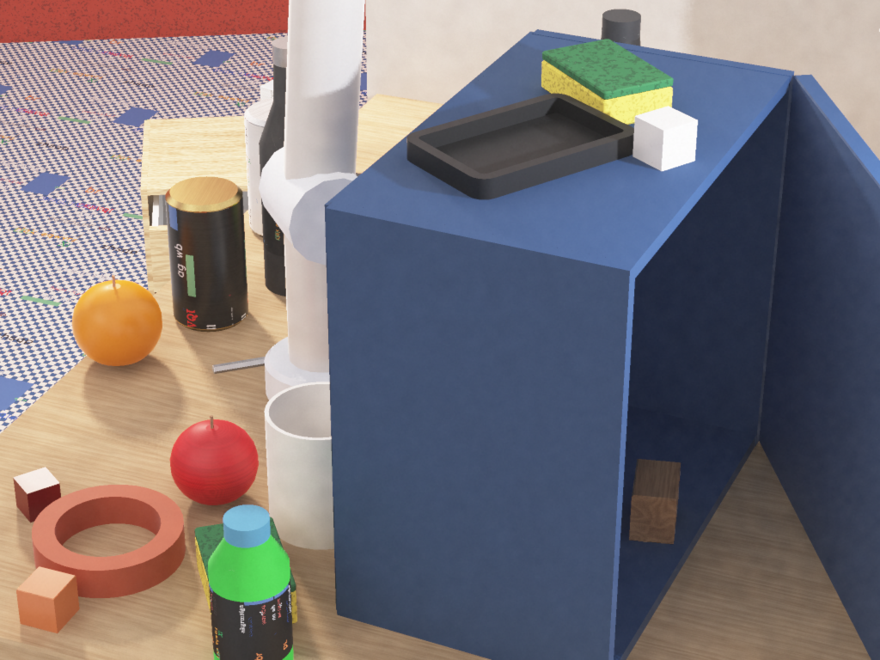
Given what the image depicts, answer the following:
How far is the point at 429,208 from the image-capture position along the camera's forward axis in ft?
4.074

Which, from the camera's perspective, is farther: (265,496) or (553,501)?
(265,496)

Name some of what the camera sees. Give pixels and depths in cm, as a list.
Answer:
- cube [47,600]: 136.2 cm

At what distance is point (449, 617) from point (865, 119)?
0.890 m

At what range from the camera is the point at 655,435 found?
158.0cm

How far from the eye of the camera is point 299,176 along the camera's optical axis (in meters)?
1.536

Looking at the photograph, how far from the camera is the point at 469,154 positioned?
4.285 feet

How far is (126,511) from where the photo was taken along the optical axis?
1483mm

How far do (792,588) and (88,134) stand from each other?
3167 mm

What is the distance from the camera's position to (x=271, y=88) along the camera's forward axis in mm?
2893

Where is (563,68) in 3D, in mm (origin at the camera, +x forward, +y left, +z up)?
(1376, -85, 180)

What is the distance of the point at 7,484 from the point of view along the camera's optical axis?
1535 mm

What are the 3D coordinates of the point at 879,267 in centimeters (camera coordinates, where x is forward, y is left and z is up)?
(128.1, -28.1, 4.0)

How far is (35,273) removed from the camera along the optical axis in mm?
3787

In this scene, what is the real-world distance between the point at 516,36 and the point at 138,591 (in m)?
0.912

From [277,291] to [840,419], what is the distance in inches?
23.85

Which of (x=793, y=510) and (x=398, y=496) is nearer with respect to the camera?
(x=398, y=496)

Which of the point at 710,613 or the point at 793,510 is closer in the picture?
the point at 710,613
